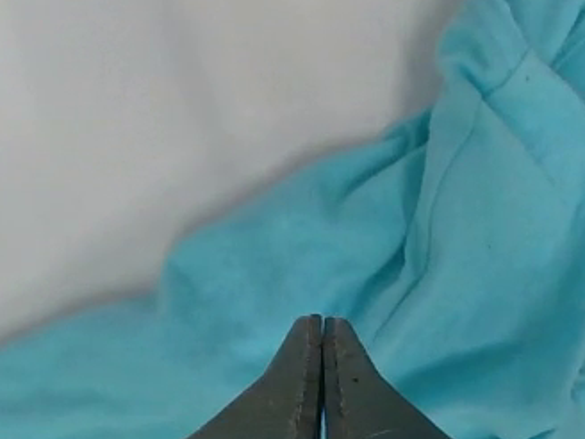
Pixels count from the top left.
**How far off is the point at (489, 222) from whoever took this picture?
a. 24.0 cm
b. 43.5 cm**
a. 24.0 cm

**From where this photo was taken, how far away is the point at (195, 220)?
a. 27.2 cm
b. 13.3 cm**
a. 27.2 cm

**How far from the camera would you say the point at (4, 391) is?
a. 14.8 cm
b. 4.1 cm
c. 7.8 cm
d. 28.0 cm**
d. 28.0 cm

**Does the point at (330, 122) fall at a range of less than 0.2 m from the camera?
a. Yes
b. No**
b. No

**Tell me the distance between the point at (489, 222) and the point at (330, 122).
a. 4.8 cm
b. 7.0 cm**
b. 7.0 cm

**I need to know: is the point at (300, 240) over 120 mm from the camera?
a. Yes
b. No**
a. Yes

